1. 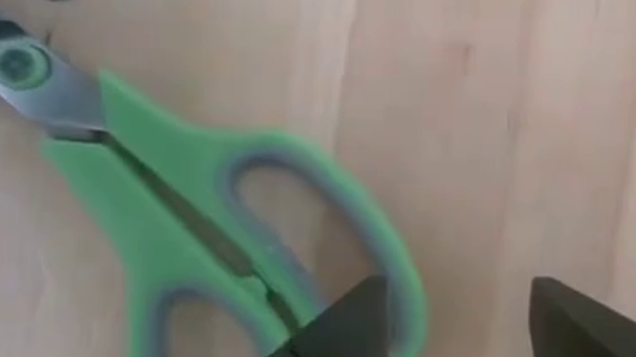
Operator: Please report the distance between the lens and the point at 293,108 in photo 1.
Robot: 14.7 cm
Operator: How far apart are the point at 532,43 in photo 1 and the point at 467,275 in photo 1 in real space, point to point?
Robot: 6.6 cm
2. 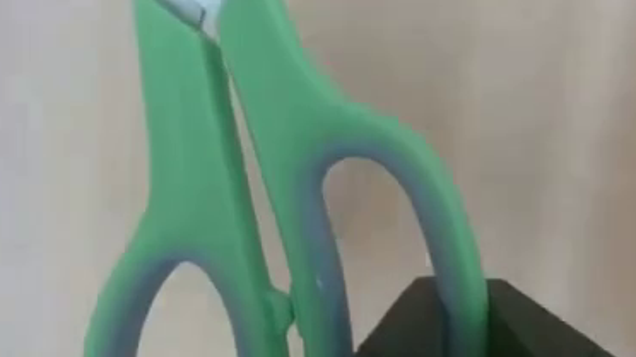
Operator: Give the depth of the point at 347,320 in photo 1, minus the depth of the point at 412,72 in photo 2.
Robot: -7.0 cm
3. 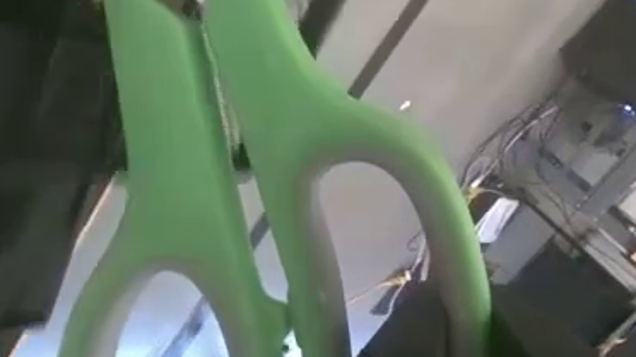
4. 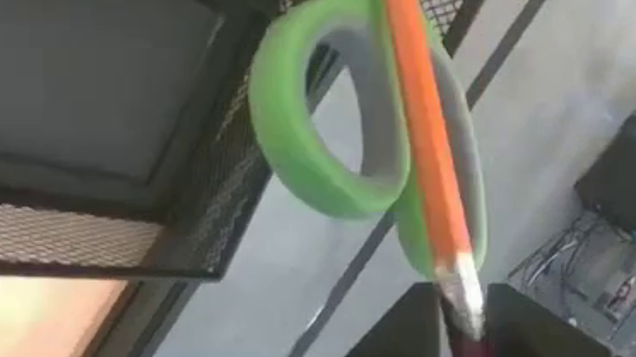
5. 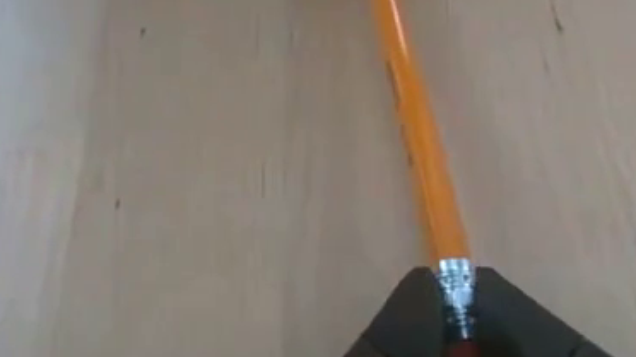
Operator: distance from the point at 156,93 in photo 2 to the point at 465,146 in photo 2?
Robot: 9.0 cm
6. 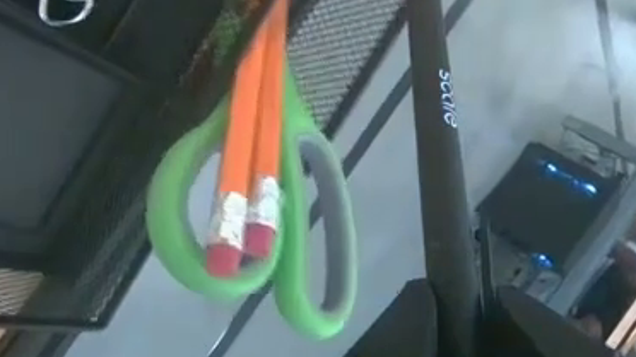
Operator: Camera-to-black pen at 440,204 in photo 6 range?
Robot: 11.4 cm
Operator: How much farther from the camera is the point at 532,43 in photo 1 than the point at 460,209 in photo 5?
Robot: 4.1 cm
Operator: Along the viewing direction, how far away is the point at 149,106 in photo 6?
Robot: 25.4 cm
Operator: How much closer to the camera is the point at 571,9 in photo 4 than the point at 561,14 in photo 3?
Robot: 32.0 cm
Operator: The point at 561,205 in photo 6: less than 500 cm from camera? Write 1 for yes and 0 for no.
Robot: 1
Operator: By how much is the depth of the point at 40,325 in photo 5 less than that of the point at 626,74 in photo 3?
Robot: 204.8 cm
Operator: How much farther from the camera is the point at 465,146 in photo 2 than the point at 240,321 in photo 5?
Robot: 5.6 cm
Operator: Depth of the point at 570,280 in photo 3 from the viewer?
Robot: 278.2 cm
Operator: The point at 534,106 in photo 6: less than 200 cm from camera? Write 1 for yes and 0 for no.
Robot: 0
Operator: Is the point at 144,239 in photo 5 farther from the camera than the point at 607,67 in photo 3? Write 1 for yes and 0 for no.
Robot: 0
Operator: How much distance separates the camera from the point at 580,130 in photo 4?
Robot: 213.6 cm
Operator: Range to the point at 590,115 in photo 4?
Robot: 211.6 cm
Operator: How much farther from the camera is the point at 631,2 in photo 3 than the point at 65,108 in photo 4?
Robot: 196.3 cm
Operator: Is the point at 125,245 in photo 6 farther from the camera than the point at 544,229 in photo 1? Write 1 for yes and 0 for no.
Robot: 1
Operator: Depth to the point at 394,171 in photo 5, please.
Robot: 11.3 cm
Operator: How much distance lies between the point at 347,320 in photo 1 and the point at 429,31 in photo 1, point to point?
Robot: 9.0 cm
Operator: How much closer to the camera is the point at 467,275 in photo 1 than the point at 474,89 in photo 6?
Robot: 196.3 cm
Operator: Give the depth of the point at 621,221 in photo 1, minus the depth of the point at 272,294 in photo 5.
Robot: 3.6 cm
